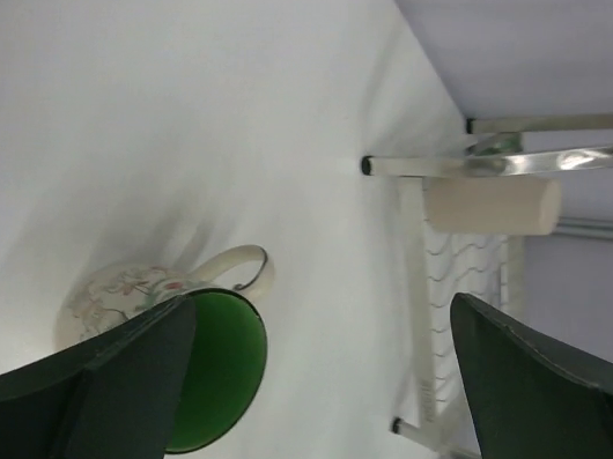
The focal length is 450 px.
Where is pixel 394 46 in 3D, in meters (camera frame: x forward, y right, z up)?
(0.543, 0.106, 0.218)

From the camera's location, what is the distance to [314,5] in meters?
0.447

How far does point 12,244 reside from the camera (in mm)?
290

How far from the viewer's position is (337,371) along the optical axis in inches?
20.90

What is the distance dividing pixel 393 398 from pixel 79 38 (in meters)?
0.558

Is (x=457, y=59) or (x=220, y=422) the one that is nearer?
(x=220, y=422)

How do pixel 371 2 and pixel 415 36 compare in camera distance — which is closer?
pixel 371 2

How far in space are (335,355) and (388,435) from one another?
0.193 meters

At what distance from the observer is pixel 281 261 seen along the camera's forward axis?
0.453 metres

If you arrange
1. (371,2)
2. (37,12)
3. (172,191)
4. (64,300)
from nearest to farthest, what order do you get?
(37,12) < (64,300) < (172,191) < (371,2)

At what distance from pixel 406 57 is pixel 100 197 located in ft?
1.338

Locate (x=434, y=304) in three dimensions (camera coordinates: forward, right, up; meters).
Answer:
(0.578, 0.166, -0.097)

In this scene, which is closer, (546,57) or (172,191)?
(172,191)

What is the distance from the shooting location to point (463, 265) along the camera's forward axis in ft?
2.055

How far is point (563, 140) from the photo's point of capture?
65.5cm

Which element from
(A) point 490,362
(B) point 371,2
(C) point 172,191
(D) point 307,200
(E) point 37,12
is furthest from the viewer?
(B) point 371,2

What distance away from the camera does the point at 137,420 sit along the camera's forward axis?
10.3 cm

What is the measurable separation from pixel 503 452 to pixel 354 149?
1.430ft

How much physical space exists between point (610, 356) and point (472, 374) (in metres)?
0.769

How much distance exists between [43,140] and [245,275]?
19.7 centimetres

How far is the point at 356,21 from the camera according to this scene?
49.3 cm

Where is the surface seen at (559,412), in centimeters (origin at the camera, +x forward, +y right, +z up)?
(7.5, 4.3, -3.1)

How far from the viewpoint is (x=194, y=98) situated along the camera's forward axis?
0.369m
